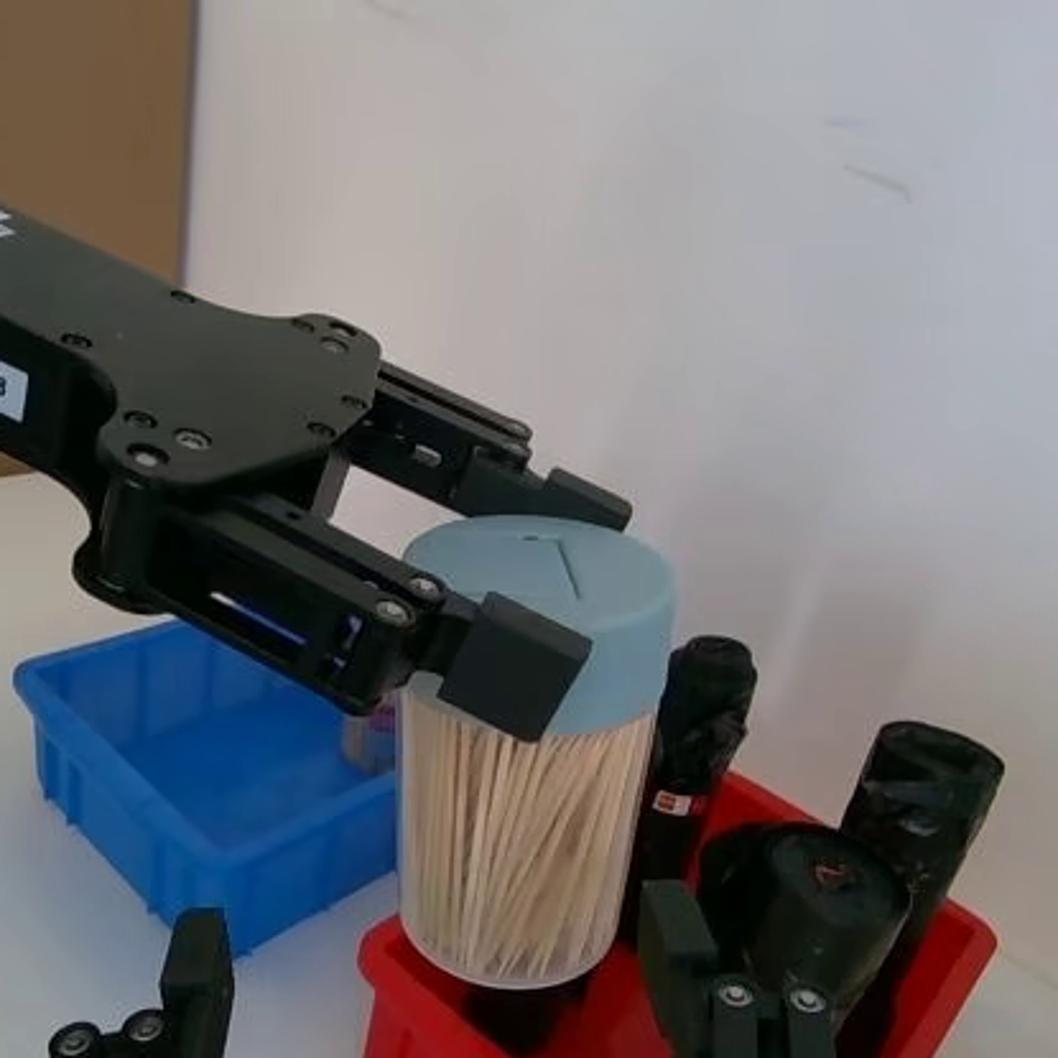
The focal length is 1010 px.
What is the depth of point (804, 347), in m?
0.534
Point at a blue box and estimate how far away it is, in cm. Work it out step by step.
Pixel: (192, 763)
Edge pixels: (93, 646), (331, 902)
Size in pixels = sqrt((331 - 93)^2 + (902 - 646)^2) = 350 px
Actual size: about 17.9 cm
Distance = focal length * actual size / size in pixels = 1010 * 17.9 / 350 = 51.7 cm
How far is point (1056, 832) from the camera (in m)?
0.501
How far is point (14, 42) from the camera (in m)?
0.718
